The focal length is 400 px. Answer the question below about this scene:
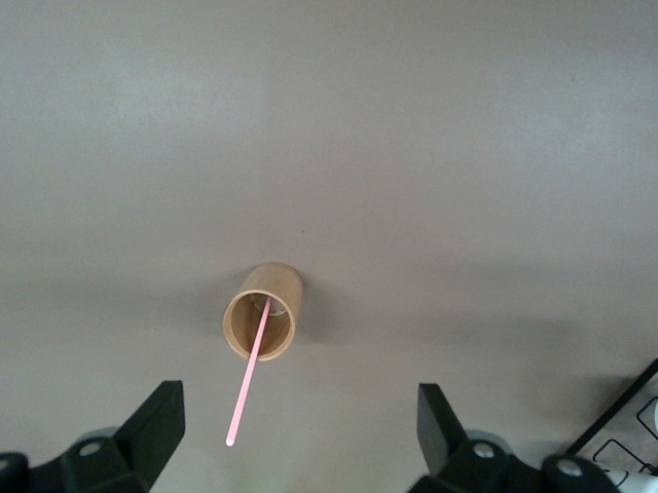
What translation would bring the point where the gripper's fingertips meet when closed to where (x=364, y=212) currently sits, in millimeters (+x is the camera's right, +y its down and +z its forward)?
(55, -108, 367)

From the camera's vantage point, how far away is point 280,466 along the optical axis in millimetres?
618

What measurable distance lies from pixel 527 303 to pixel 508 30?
356 millimetres

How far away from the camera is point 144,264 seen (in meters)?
0.552

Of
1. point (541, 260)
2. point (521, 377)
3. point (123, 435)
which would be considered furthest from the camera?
point (521, 377)

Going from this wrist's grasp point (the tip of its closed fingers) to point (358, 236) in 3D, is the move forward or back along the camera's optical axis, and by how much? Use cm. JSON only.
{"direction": "forward", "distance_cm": 37.4}

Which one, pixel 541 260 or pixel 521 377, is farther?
pixel 521 377

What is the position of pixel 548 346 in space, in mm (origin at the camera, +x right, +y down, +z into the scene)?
(311, 141, 566)

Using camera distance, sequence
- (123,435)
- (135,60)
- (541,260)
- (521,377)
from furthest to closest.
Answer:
(521,377), (541,260), (135,60), (123,435)

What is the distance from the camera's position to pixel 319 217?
1.750 feet

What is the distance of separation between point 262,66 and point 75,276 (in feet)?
1.280

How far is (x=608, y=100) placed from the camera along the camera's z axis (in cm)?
49.4

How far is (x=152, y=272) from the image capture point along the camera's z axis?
555 millimetres

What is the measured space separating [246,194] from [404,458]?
463 millimetres

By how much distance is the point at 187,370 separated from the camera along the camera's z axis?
0.585 metres

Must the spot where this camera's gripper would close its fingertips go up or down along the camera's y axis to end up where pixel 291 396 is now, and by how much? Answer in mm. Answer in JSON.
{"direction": "down", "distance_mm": 162}

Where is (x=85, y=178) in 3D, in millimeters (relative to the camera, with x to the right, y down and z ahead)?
(-329, -94, 528)

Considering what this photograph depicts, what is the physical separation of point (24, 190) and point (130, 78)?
8.42 inches

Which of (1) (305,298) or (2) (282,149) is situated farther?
(1) (305,298)

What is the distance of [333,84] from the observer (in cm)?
49.8

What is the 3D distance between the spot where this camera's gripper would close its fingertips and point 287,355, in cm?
42.8

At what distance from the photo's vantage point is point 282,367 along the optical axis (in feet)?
1.906

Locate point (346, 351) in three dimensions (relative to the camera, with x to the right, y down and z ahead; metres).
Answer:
(0.022, 0.150, 0.573)

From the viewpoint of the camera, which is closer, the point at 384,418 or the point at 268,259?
the point at 268,259

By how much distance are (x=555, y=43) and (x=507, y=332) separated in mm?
380

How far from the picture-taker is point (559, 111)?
49.9 centimetres

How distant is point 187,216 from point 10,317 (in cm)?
31.1
